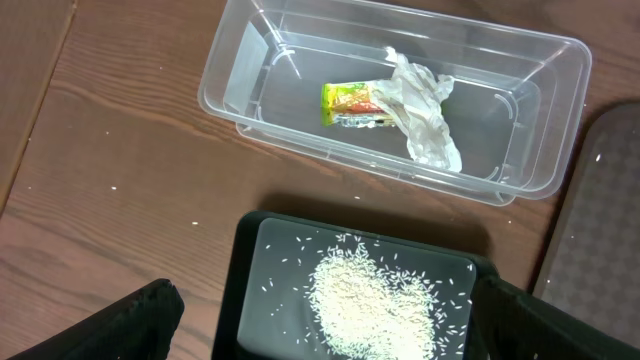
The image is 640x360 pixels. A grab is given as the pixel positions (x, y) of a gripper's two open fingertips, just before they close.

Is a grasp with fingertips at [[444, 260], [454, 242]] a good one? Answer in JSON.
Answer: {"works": true}

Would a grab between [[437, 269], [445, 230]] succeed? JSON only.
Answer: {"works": true}

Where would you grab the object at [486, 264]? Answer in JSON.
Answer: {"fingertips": [[439, 263], [446, 237]]}

